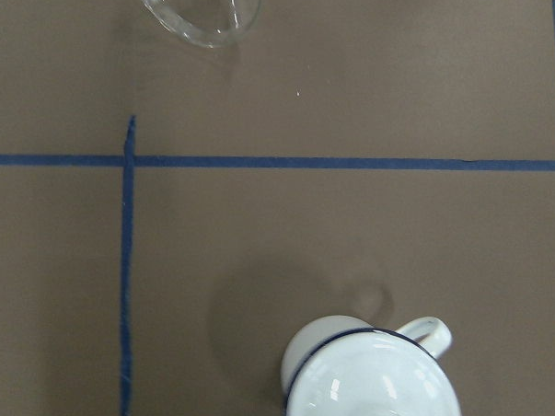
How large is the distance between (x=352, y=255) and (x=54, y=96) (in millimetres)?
295

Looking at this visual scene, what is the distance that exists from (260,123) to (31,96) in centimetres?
20.1

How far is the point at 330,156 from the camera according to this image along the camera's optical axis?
379 mm

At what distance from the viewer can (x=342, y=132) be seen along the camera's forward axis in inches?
15.01

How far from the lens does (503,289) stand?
377 mm

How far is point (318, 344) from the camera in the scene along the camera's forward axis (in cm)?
26.6

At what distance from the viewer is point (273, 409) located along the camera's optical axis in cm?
35.8

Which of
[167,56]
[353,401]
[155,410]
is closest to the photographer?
[353,401]

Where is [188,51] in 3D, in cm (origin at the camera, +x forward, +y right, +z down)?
(38.0, -8.0, -14.0)

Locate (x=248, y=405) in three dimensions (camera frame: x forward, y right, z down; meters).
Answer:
(0.357, -0.024, 0.165)

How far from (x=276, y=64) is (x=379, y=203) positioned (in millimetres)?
155

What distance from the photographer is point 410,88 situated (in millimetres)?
388

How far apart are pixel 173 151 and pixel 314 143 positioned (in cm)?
12.4

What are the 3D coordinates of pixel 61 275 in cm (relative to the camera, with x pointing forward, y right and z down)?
(35.8, -18.2, 5.7)

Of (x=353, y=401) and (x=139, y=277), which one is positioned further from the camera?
(x=139, y=277)

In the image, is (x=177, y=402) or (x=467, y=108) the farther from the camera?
(x=467, y=108)

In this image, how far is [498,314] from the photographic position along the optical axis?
375 mm

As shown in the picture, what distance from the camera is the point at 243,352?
361 mm

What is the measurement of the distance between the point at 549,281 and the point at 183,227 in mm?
324

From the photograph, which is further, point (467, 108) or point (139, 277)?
point (467, 108)

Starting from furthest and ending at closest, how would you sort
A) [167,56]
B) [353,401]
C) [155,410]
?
[167,56]
[155,410]
[353,401]

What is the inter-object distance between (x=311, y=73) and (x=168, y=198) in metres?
0.169

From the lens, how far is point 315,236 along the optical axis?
1.221 feet
